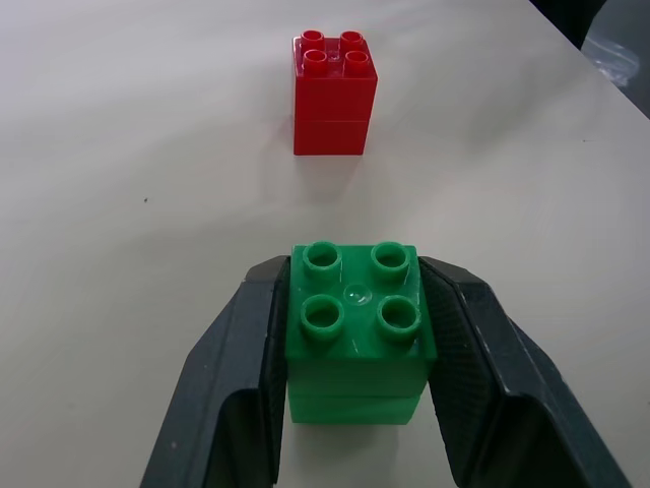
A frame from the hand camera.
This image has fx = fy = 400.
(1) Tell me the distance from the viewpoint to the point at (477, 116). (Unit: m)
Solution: Roughly 0.212 m.
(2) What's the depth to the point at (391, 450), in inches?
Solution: 4.2 in from the camera.
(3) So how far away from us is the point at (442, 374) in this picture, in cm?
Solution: I'd say 7.5 cm.
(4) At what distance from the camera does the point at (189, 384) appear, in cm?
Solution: Roughly 5.9 cm from the viewpoint.
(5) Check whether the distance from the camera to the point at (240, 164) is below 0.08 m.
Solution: Nope.
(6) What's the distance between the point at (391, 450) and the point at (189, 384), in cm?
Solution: ~7.0 cm
